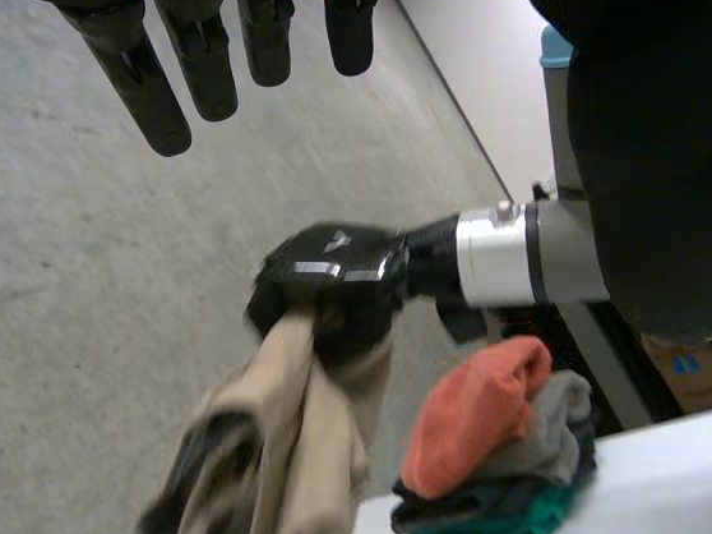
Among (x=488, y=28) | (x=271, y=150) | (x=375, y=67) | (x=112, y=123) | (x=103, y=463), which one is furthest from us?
(x=488, y=28)

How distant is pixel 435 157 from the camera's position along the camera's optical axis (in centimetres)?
205.7

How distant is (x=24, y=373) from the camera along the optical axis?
63.1 centimetres

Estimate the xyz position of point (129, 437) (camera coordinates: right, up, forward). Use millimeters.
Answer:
(-312, -235, 692)

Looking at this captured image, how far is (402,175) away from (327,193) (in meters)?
0.48

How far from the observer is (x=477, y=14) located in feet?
7.94

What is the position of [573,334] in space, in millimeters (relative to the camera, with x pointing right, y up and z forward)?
(705, -217, 1603)

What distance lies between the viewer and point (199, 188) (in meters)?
0.99

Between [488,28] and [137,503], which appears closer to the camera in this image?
[137,503]

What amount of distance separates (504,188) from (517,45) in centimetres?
69.2

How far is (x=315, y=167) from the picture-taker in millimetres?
1334

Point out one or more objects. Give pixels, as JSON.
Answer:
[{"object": "beige cloth", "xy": [295, 441]}]

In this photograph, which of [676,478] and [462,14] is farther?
[462,14]

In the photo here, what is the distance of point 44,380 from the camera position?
644mm

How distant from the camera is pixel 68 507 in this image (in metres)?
0.60

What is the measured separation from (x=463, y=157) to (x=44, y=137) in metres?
1.87

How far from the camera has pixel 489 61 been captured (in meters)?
2.44

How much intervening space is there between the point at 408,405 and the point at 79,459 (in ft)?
2.46
